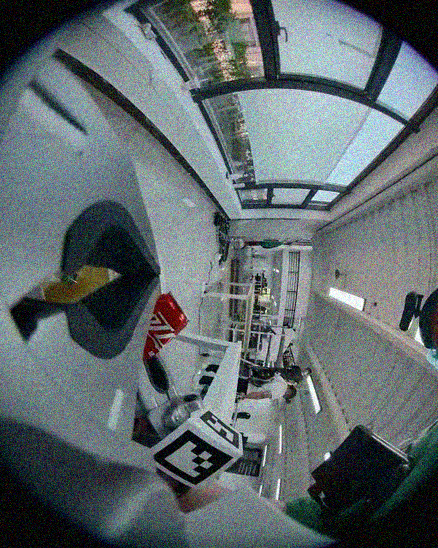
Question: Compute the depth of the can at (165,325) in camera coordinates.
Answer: 0.5 feet

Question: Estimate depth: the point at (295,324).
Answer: 15.7 feet

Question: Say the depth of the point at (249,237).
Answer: 10.3 feet

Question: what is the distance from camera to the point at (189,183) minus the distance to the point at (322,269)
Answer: -6.4 feet

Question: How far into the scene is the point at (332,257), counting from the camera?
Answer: 9.4 feet

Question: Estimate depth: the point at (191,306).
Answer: 5.4 feet

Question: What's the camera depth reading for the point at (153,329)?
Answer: 0.5 feet

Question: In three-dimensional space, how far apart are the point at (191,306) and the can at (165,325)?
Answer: 5.2 feet

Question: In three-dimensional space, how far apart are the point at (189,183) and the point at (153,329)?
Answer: 5.8 feet

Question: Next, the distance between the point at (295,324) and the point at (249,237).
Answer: 13.9 feet

